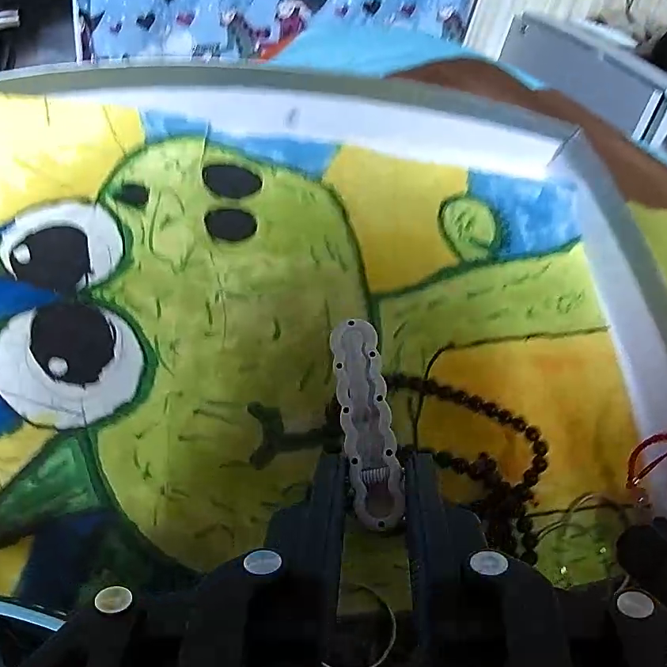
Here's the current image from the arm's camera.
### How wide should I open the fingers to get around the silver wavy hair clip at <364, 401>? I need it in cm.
About 1.3 cm, judging by the image.

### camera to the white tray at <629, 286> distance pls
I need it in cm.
Roughly 21.4 cm.

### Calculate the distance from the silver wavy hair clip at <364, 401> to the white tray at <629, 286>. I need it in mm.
Around 162 mm, point to point.

